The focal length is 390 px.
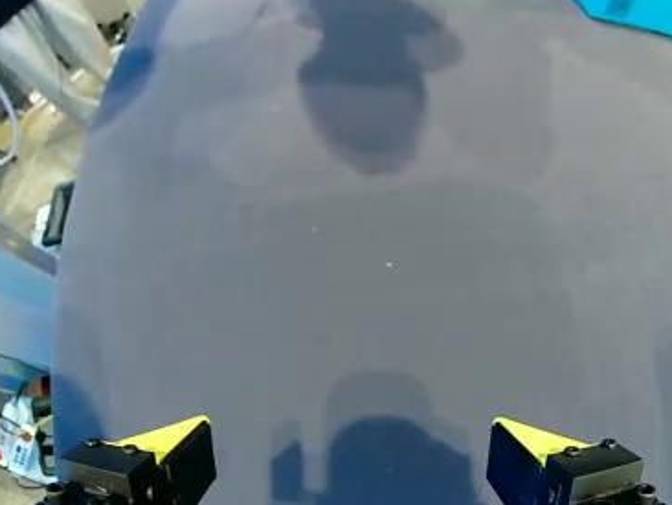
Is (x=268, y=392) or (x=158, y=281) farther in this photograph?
(x=158, y=281)

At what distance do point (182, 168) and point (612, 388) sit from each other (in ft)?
1.29

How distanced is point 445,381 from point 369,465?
0.240ft

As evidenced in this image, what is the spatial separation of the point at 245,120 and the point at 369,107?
0.11 m

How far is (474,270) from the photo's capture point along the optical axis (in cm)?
25.8

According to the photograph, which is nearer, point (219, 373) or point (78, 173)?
point (219, 373)

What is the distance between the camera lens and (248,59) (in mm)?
375

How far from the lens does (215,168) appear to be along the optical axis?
12.60 inches

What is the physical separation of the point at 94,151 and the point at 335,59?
27.6 cm

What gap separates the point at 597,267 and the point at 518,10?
1.123 ft

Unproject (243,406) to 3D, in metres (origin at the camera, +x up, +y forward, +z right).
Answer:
(-0.103, 0.241, -0.064)

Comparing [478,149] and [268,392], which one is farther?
[478,149]

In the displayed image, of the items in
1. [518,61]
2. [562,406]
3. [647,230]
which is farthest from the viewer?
[518,61]

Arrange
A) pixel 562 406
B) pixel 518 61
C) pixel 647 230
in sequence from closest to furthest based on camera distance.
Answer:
1. pixel 562 406
2. pixel 647 230
3. pixel 518 61

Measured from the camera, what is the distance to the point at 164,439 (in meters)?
0.09

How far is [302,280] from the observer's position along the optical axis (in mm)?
271

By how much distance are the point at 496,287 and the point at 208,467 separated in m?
0.22

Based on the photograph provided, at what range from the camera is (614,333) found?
226mm

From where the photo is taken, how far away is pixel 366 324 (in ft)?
0.83

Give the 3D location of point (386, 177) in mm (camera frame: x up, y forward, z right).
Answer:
(59, 295, 39)

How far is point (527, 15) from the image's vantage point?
0.37m

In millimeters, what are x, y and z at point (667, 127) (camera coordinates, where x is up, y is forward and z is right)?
(148, 290, 357)

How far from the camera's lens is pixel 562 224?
0.26 metres
